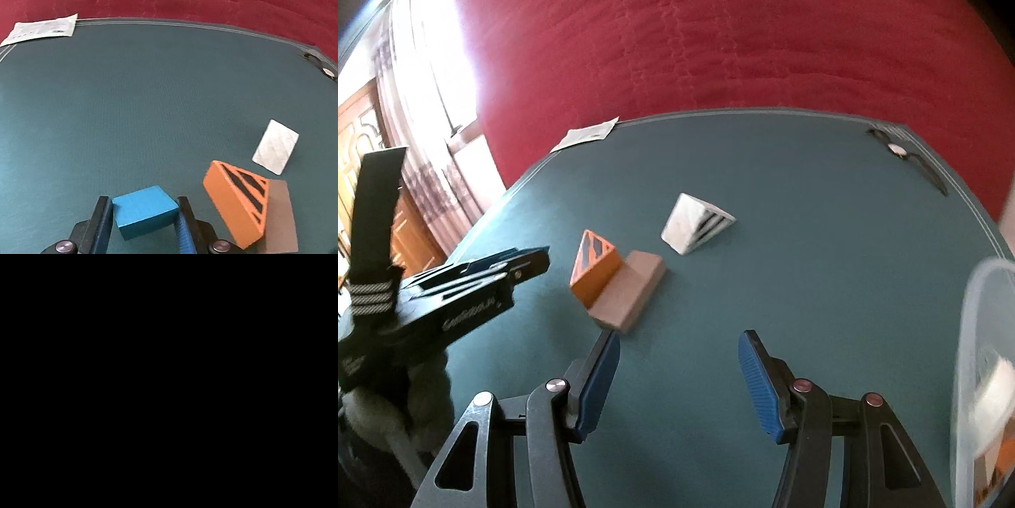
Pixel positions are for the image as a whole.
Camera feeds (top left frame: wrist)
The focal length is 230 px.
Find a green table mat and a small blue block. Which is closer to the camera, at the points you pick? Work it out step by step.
Green table mat: at (107, 123), depth ≈ 20.6 cm
Small blue block: at (146, 213), depth ≈ 10.6 cm
Depths: 10.6 < 20.6
Closer to the camera: small blue block
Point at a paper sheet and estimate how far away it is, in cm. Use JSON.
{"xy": [42, 30], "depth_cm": 36.4}
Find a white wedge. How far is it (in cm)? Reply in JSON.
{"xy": [275, 146], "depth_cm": 17.4}
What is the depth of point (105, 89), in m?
0.243
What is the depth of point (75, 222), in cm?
13.9
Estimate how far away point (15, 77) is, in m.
0.260
